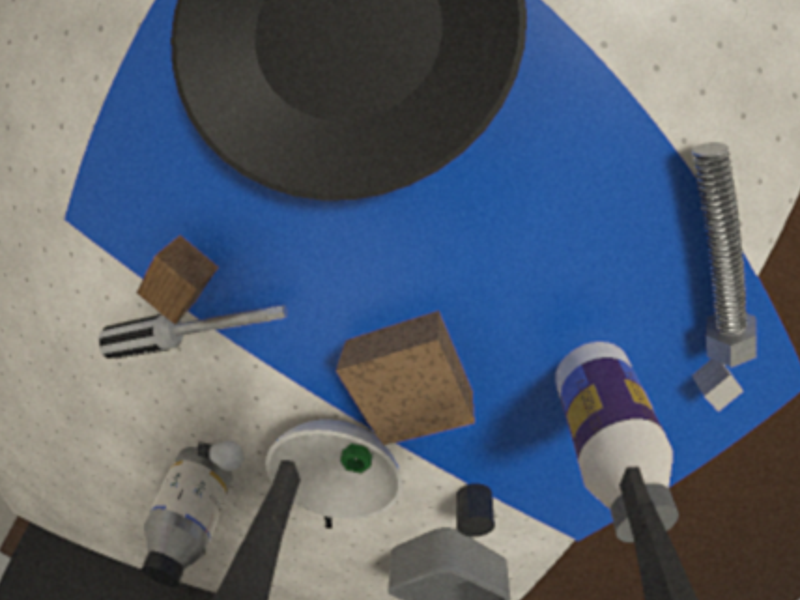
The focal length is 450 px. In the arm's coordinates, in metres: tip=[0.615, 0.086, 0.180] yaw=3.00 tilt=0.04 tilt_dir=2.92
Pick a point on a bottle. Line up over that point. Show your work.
Bottle: at (614, 430)
Going straight down, the gripper lands at: (454, 287)
Gap right in the picture ≈ 0.075 m
Gap up in the picture ≈ -0.038 m
Picture right, in the arm's axes = (cos(yaw), sin(yaw)) = (cos(3.00), sin(3.00)) = (-0.990, 0.141)
Picture up, in the arm's axes = (-sin(yaw), cos(yaw)) = (-0.141, -0.990)
Move = gap right × picture right + gap up × picture up = 0.075 × (-0.990, 0.141) + (-0.038) × (-0.141, -0.990) = (-0.069, 0.048) m
Goal = tip + move = (0.615, 0.086) + (-0.069, 0.048) = (0.546, 0.134) m
Distance to move = √((-0.069)² + 0.048²) = 0.084 m
Lined up already (within 0.02 m)? 0.084 ≥ 0.02, so no
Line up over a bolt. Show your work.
Bolt: at (726, 258)
Going straight down, the gripper lands at: (454, 287)
Gap right in the picture ≈ 0.141 m
Gap up in the picture ≈ 0.033 m
Picture right, in the arm's axes = (cos(yaw), sin(yaw)) = (cos(3.00), sin(3.00)) = (-0.990, 0.141)
Picture up, in the arm's axes = (-sin(yaw), cos(yaw)) = (-0.141, -0.990)
Move = gap right × picture right + gap up × picture up = 0.141 × (-0.990, 0.141) + 0.033 × (-0.141, -0.990) = (-0.144, -0.013) m
Goal = tip + move = (0.615, 0.086) + (-0.144, -0.013) = (0.471, 0.073) m
Distance to move = √((-0.144)² + (-0.013)²) = 0.145 m
Lined up already (within 0.02 m)? 0.145 ≥ 0.02, so no
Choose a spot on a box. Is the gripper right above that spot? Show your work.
Box: at (408, 380)
Going straight down, the gripper lands at: (454, 287)
Gap right in the picture ≈ -0.024 m
Gap up in the picture ≈ -0.039 m
Picture right, in the arm's axes = (cos(yaw), sin(yaw)) = (cos(3.00), sin(3.00)) = (-0.990, 0.141)
Picture up, in the arm's axes = (-sin(yaw), cos(yaw)) = (-0.141, -0.990)
Move = gap right × picture right + gap up × picture up = -0.024 × (-0.990, 0.141) + (-0.039) × (-0.141, -0.990) = (0.029, 0.035) m
Goal = tip + move = (0.615, 0.086) + (0.029, 0.035) = (0.644, 0.121) m
Distance to move = √(0.029² + 0.035²) = 0.045 m
Lined up (within 0.02 m)? 0.045 ≥ 0.02, so no
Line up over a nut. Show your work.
Nut: at (356, 464)
Going straight down, the gripper lands at: (454, 287)
Gap right in the picture ≈ -0.068 m
Gap up in the picture ≈ -0.132 m
Picture right, in the arm's axes = (cos(yaw), sin(yaw)) = (cos(3.00), sin(3.00)) = (-0.990, 0.141)
Picture up, in the arm's axes = (-sin(yaw), cos(yaw)) = (-0.141, -0.990)
Move = gap right × picture right + gap up × picture up = -0.068 × (-0.990, 0.141) + (-0.132) × (-0.141, -0.990) = (0.086, 0.121) m
Goal = tip + move = (0.615, 0.086) + (0.086, 0.121) = (0.701, 0.207) m
Distance to move = √(0.086² + 0.121²) = 0.148 m
Lined up already (within 0.02 m)? 0.148 ≥ 0.02, so no
